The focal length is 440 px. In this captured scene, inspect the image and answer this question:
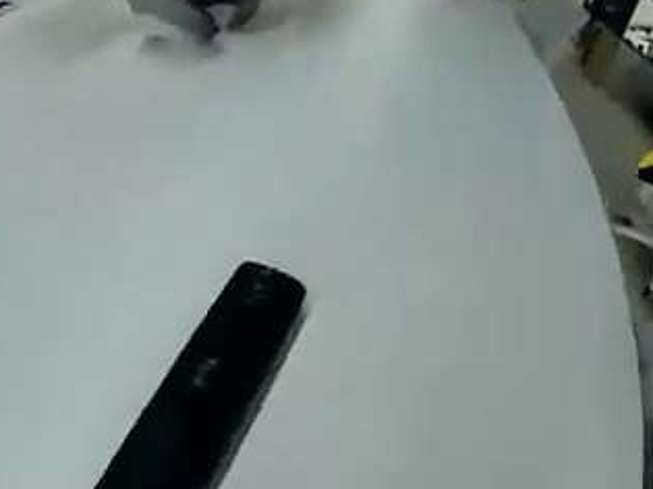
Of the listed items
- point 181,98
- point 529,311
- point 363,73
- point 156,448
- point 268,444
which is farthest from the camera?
point 363,73

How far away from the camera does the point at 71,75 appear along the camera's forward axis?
0.343 metres

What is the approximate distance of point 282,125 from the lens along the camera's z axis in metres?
0.333

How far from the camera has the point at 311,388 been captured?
0.634ft

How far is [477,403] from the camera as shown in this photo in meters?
0.209

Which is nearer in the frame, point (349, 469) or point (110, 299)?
point (349, 469)

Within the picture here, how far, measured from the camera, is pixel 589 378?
241 mm

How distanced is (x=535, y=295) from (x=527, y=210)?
0.093 metres

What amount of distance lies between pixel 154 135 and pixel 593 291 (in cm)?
35.2

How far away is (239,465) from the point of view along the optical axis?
0.161 meters

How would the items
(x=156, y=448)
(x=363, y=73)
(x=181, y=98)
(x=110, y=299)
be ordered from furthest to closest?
1. (x=363, y=73)
2. (x=181, y=98)
3. (x=110, y=299)
4. (x=156, y=448)

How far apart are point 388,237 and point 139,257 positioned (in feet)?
0.488

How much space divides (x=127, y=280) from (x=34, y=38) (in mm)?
414

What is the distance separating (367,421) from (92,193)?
0.208m

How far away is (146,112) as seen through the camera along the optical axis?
0.313m

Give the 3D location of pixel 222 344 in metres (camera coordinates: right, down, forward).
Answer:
(-0.045, 0.044, 0.182)

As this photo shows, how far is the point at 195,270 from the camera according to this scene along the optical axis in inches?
8.74

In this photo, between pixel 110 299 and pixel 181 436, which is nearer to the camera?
pixel 181 436

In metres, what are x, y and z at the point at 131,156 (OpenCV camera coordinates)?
(-0.129, -0.064, 0.274)

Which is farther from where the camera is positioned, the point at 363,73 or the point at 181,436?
the point at 363,73

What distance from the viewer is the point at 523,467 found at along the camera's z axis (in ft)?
0.624

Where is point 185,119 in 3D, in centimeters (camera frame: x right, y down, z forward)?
(-10.3, -9.9, 31.5)

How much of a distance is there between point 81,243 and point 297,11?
0.482 meters
